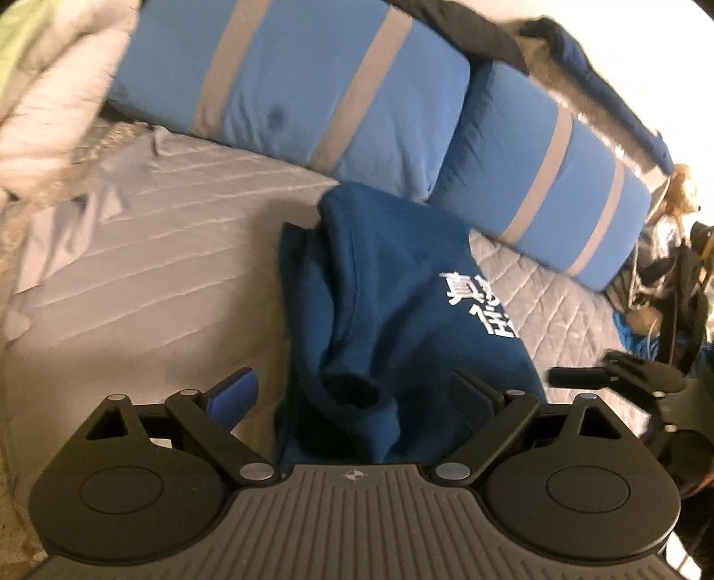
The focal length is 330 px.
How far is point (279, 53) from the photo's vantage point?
36.1 centimetres

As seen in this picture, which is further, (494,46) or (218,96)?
(494,46)

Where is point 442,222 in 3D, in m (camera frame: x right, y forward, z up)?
(0.111, 0.401, 0.094)

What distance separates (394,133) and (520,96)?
10.13 inches

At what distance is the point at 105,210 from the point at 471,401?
0.379 m

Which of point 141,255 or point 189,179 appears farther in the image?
point 189,179

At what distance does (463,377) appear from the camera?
0.400 ft

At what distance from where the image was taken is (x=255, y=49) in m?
0.349

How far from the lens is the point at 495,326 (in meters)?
0.293

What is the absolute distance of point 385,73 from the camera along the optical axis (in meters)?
0.413

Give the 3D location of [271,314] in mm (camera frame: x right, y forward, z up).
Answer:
(-79, 305, -16)

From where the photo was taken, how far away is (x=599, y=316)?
0.625 metres

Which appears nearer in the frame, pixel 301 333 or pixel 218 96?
pixel 301 333

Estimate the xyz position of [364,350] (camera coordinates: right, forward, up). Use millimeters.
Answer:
(9, 280, -46)

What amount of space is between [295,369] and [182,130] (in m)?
0.416

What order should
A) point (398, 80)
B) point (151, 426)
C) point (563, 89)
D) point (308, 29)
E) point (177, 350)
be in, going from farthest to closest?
1. point (563, 89)
2. point (398, 80)
3. point (308, 29)
4. point (177, 350)
5. point (151, 426)

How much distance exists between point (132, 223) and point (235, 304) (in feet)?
0.523

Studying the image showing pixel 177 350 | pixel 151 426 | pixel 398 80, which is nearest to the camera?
pixel 151 426

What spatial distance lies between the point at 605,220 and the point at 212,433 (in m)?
0.811

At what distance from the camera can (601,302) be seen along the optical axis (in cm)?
67.9

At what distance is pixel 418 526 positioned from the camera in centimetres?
4.5

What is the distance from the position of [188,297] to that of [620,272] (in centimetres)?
94.6

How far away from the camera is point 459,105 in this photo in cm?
48.1
